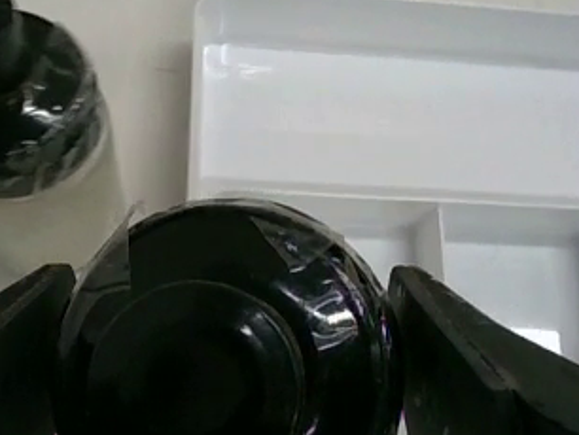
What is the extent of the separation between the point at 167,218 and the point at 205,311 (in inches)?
0.72

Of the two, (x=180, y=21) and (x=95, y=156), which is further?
(x=180, y=21)

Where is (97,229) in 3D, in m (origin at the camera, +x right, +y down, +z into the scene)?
(-0.077, 0.005, 0.291)

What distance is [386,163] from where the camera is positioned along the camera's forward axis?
0.351 meters

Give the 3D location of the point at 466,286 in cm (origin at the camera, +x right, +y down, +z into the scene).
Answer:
(7.9, 3.1, 33.5)

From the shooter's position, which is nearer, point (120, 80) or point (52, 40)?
point (52, 40)

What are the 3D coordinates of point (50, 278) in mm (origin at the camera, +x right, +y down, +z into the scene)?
(-44, 11, 133)

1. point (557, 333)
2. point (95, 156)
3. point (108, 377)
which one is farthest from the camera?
point (557, 333)

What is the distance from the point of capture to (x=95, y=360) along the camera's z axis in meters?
0.112

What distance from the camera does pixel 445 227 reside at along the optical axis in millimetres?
330

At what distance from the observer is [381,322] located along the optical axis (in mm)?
119

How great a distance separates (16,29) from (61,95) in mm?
29

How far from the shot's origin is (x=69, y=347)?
4.51 inches

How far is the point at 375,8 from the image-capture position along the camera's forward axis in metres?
0.340

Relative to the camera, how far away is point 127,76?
34.7cm

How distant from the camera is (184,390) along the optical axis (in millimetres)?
110

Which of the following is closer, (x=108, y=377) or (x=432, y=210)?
(x=108, y=377)

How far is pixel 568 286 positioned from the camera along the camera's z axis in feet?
1.125

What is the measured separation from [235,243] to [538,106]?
0.973 feet

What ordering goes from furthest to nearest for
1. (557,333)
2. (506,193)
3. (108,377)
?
(506,193), (557,333), (108,377)

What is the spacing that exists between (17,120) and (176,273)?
0.389 ft

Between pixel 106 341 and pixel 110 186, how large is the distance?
17.4 centimetres
